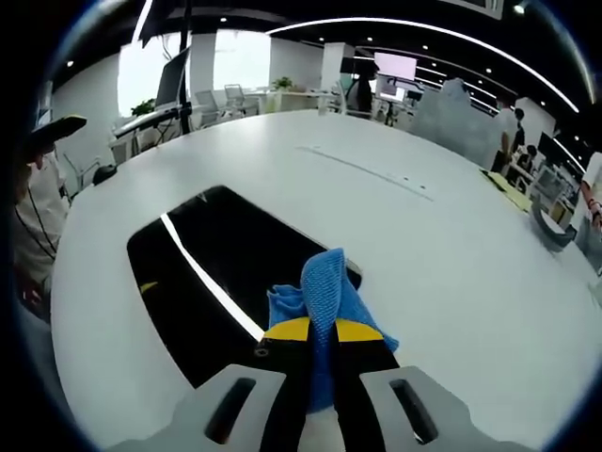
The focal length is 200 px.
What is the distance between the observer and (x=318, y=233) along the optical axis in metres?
0.205

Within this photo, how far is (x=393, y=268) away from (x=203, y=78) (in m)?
5.045

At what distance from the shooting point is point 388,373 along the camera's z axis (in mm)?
54

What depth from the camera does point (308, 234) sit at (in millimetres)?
203

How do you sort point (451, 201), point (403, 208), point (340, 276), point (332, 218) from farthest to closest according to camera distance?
point (451, 201)
point (403, 208)
point (332, 218)
point (340, 276)

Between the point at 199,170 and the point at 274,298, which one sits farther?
the point at 199,170

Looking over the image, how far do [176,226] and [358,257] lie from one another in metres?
0.203

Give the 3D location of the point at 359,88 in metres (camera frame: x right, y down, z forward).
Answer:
(0.497, -1.505, 1.674)

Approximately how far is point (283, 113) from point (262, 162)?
0.628 meters

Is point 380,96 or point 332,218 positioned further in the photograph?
point 380,96

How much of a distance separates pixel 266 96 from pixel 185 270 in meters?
4.349

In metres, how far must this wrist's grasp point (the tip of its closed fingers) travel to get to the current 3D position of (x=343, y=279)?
0.025

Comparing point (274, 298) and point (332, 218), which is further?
point (332, 218)

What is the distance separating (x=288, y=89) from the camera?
328.7cm

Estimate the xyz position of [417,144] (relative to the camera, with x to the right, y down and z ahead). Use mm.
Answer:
(373, -308, 592)

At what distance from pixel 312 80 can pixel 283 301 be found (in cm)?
674.2

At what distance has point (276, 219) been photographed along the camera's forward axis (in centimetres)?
20.7

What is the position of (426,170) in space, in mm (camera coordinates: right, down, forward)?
(262, -138, 390)

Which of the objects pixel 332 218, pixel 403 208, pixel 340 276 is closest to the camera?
pixel 340 276

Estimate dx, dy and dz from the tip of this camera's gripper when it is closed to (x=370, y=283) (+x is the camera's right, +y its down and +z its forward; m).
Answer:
(0.038, -0.010, 0.034)

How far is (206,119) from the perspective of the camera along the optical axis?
7.252ft

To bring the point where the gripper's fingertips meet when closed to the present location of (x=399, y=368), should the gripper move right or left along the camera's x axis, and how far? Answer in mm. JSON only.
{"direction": "right", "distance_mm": 21}

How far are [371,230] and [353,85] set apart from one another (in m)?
2.224

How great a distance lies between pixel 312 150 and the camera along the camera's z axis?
0.397 m

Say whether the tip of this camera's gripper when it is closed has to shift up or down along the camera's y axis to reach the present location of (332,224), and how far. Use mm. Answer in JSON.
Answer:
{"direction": "up", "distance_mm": 62}

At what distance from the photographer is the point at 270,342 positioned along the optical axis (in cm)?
7.7

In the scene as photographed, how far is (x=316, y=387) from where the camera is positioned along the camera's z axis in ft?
0.266
